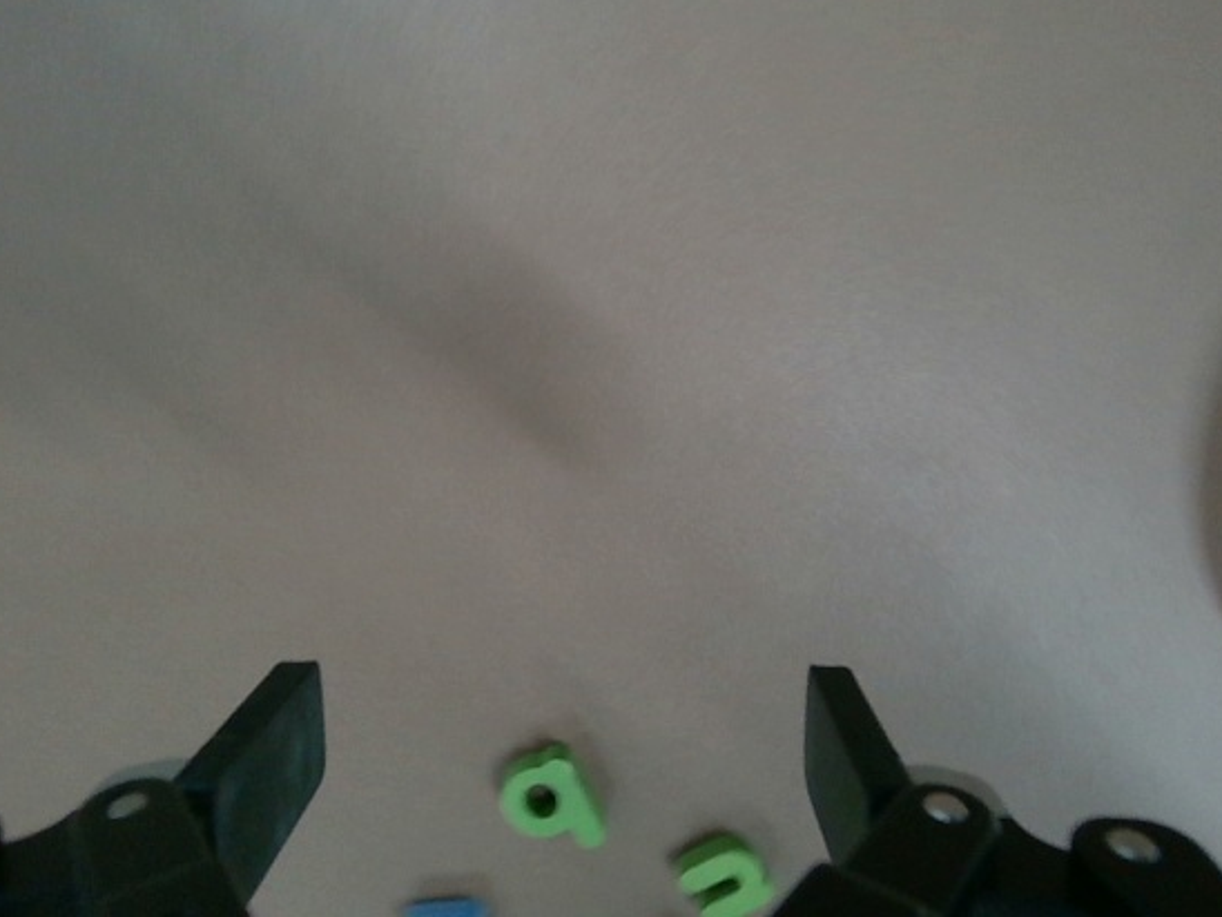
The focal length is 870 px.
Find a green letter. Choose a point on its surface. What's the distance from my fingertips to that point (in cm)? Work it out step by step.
Where the fingertips would meet: at (563, 718), depth: about 16.4 cm
Green letter: at (549, 799), depth: about 26.2 cm
Forward = object depth - fingertip depth = 26.2 - 16.4 = 9.8 cm
Right of the fingertips: about -1.1 cm
Down from the fingertips: about 6.2 cm
Total distance = sqrt(forward^2 + right^2 + down^2) = sqrt(9.8^2 + (-1.1)^2 + 6.2^2) = 11.6 cm
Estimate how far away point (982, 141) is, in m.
0.228
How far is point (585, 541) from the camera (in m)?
0.247
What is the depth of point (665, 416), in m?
0.241
